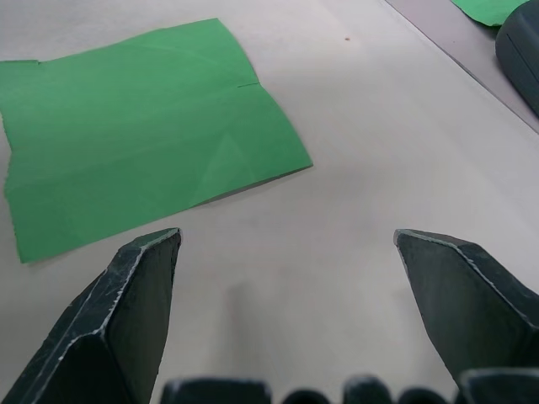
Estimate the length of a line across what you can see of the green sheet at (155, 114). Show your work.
Real size ≈ 13.6 cm
Endpoints: (10, 164), (257, 80)
Apparent size = √((257 - 10)² + (164 - 80)²) = 261 px
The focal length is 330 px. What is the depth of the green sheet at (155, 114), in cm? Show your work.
Depth = focal length × real size / apparent size = 330 × 13.6 / 261 = 17.2 cm
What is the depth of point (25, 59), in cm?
20.2
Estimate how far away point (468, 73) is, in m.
0.21
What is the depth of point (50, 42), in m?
0.21
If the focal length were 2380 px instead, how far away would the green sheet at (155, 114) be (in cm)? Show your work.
Depth = focal length × real size / apparent size = 2380 × 13.6 / 261 = 124.0 cm
